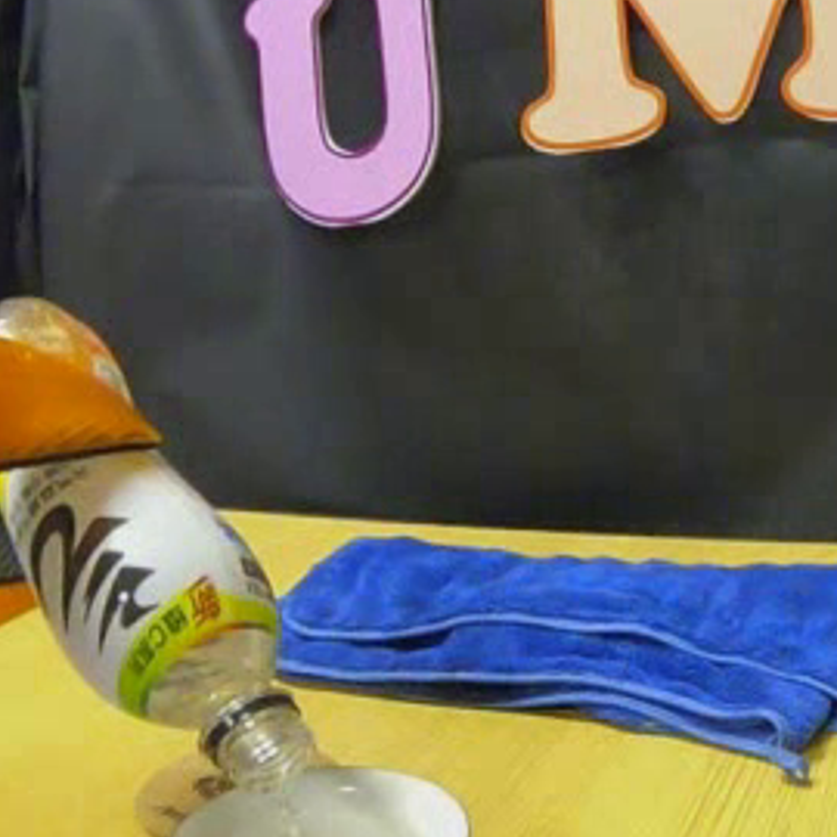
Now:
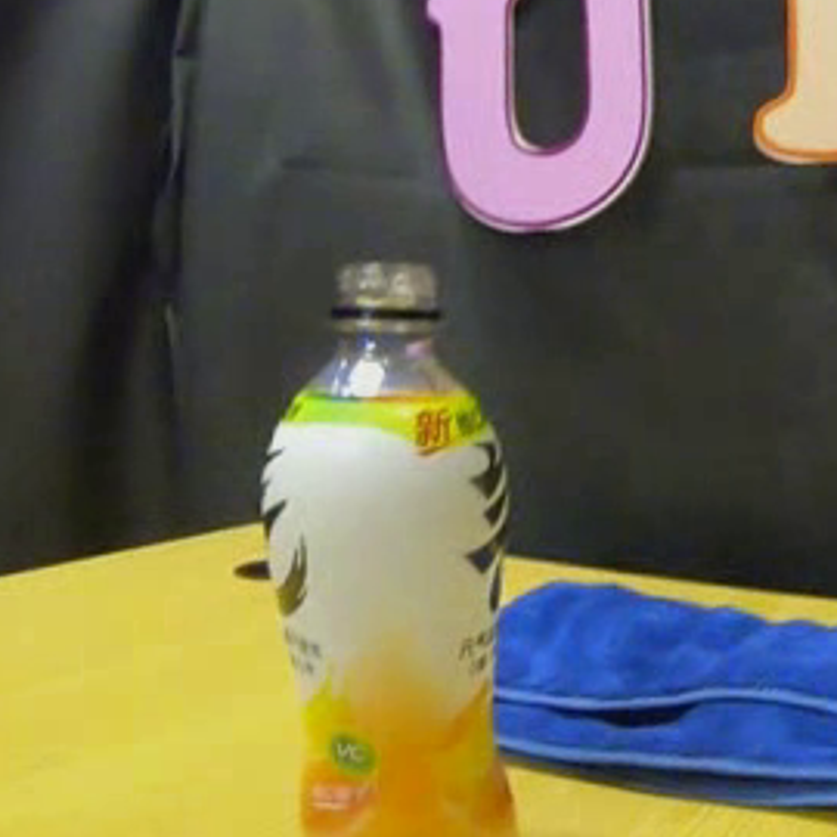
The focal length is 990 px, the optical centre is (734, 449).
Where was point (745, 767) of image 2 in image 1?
[488, 676]
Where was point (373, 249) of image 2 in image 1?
[210, 252]
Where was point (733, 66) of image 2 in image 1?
[506, 66]
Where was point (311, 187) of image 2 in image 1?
[150, 200]
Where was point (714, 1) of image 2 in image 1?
[487, 8]
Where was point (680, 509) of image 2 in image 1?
[492, 469]
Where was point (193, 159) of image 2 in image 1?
[48, 181]
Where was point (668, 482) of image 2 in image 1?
[479, 445]
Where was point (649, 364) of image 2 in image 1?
[453, 342]
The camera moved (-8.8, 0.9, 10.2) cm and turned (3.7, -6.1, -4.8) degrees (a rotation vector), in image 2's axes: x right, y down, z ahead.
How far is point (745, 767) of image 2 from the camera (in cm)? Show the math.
In image 1: (488, 676)
Lens distortion: too large to triangulate
Estimated depth ≈ 37.3 cm
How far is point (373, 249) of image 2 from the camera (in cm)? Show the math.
In image 1: (210, 252)
Lens distortion: too large to triangulate
Estimated depth ≈ 97.7 cm
